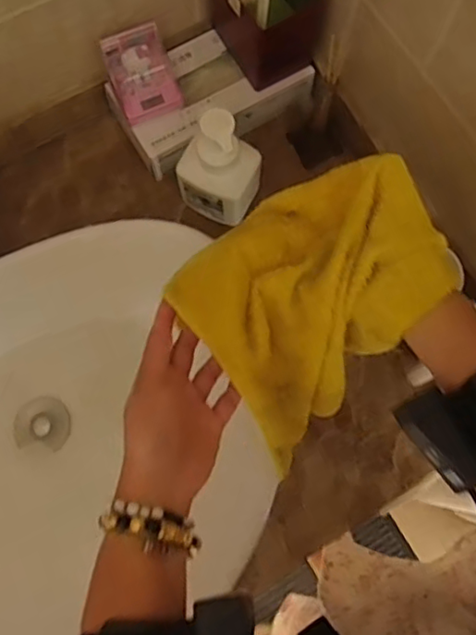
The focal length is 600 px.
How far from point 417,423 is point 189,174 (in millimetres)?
380

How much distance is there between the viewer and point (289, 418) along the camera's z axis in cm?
55.2

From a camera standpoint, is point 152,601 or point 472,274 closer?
point 152,601

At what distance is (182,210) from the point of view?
2.490 feet

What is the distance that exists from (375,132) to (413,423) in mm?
407

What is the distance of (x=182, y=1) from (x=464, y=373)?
0.544 m

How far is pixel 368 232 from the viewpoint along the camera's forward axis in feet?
1.499

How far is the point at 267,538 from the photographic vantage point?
0.680 meters

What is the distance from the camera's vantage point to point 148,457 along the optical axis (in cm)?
39.9

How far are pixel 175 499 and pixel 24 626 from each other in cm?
32.6

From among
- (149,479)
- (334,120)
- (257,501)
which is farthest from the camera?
(334,120)

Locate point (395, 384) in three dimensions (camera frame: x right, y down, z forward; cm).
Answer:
(18.4, 7.6, 71.5)

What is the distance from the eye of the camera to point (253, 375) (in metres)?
0.465

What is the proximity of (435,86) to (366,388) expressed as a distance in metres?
0.347

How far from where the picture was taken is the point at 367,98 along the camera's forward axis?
67.3 centimetres

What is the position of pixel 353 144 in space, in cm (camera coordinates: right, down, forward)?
(15.1, -22.6, 76.0)

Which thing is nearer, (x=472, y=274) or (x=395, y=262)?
(x=395, y=262)

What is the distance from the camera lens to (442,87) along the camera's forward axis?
542mm

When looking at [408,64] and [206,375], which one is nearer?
[206,375]

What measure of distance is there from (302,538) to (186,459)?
32.5 cm

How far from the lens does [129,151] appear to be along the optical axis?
76.8cm

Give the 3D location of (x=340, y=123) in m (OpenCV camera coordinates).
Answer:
(0.133, -0.252, 0.751)

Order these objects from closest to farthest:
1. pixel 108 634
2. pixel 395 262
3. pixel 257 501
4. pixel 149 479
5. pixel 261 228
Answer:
pixel 108 634 → pixel 149 479 → pixel 395 262 → pixel 261 228 → pixel 257 501
